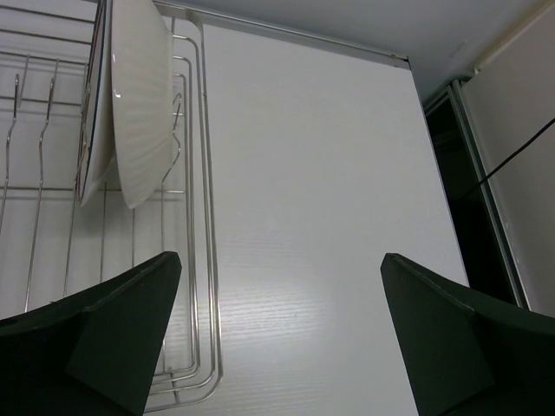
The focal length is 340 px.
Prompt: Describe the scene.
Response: A metal wire rack stands on a plain, pale surface, with a pair of thin white pieces held upright in it. Two dark gripper fingers reach in from the bottom corners. At the upper right there is a dark gap beside a pale panel, with a thin black line crossing it.

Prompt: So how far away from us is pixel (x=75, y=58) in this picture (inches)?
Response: about 17.0 in

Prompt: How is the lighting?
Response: Dim and fairly grey

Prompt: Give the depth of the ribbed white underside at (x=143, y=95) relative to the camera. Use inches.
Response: about 9.8 in

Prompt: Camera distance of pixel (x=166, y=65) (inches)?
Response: about 10.7 in

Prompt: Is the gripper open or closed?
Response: Open

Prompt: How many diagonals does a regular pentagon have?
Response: A regular pentagon has five diagonals.

